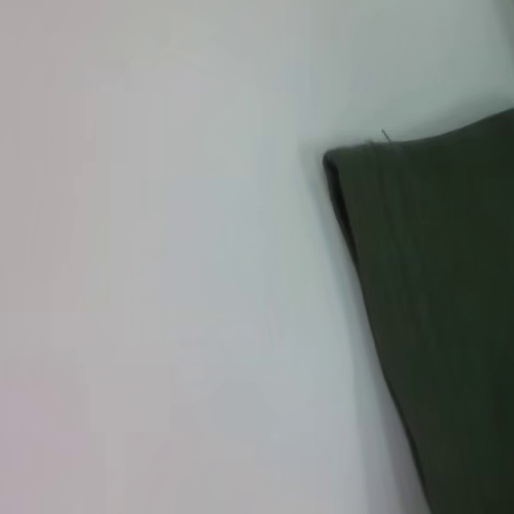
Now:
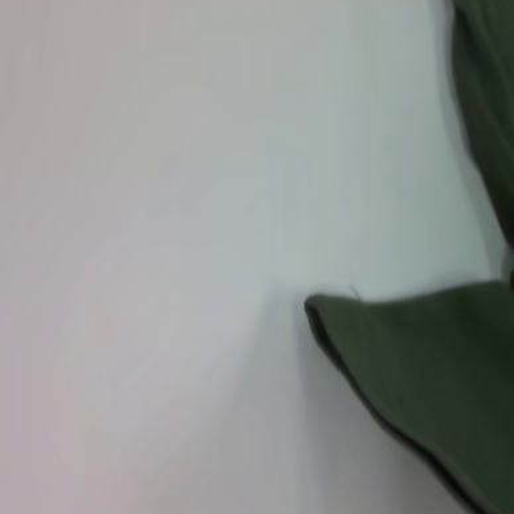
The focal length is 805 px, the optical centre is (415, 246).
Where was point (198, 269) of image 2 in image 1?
[161, 22]
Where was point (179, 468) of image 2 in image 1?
[126, 251]
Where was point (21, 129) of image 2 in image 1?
out of view
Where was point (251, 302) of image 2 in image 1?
[227, 73]
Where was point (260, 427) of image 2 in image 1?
[232, 219]
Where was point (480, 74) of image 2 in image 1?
out of view
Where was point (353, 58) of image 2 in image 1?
out of view
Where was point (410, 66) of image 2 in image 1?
out of view
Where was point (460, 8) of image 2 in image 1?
out of view
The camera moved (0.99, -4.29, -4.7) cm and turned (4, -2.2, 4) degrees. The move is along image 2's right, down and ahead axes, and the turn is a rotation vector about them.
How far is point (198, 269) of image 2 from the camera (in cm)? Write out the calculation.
In image 1: (161, 22)
Lens distortion: small
Corrected for the turn = (161, 22) rotated by (-4, 2.2, -4) degrees = (186, 100)
Disparity in y = 100 − 269 = -169 px
Pixels from centre = 100 − 246 = -146 px
Depth = (focal length × move down − pixels from centre × move ahead) / disparity = (805 × (-4.29) − (-146) × (-4.7)) / (-169) = (-3453.45 − 686.2) / (-169) = -4139.65 / (-169) = 24.5 cm
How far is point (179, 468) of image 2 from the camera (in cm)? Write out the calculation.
In image 1: (126, 251)
Lens distortion: small
Corrected for the turn = (126, 251) rotated by (-4, 2.2, -4) degrees = (162, 326)
Disparity in y = 326 − 468 = -142 px
Pixels from centre = 326 − 246 = 80 px
Depth = (focal length × move down − pixels from centre × move ahead) / disparity = (805 × (-4.29) − 80 × (-4.7)) / (-142) = (-3453.45 − (-376)) / (-142) = -3077.45 / (-142) = 21.7 cm
